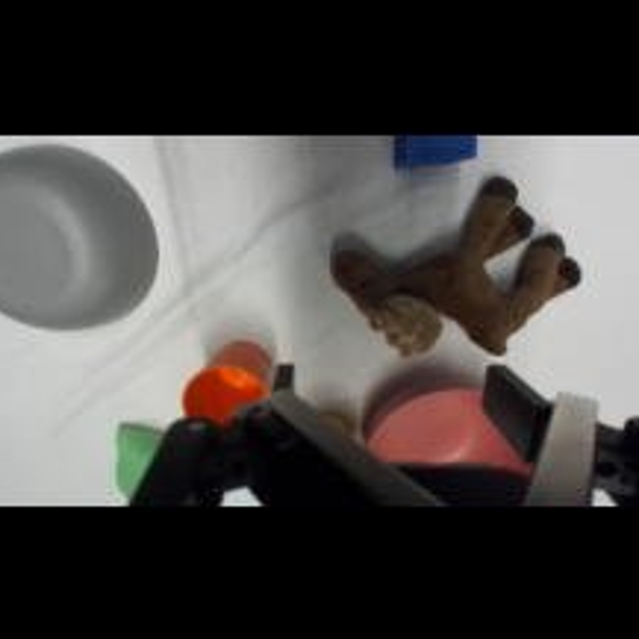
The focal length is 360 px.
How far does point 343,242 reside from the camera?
1.168 feet

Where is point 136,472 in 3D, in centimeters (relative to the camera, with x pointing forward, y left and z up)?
(38.6, 20.0, -16.8)

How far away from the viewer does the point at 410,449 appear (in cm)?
42.3

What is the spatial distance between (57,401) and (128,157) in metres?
0.28

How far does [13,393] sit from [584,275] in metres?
0.64

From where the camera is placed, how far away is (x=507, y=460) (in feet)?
1.32

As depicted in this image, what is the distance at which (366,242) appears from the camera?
35.6 centimetres

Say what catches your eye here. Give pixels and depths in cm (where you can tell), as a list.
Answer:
- pink bowl (437, 431): 41.7 cm
- blue cube (434, 148)

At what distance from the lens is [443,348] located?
390 mm

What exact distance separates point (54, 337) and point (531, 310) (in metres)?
0.48

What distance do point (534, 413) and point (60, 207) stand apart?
0.36 m

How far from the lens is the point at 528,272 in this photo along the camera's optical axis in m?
0.34

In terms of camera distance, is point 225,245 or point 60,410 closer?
point 225,245

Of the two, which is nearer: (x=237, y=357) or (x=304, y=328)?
(x=237, y=357)

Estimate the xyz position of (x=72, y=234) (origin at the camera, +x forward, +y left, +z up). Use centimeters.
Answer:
(29.9, 20.7, 7.2)

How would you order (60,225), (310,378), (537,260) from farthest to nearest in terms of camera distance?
(310,378) > (537,260) > (60,225)

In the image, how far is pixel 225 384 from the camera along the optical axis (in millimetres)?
389

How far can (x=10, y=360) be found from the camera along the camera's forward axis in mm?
392
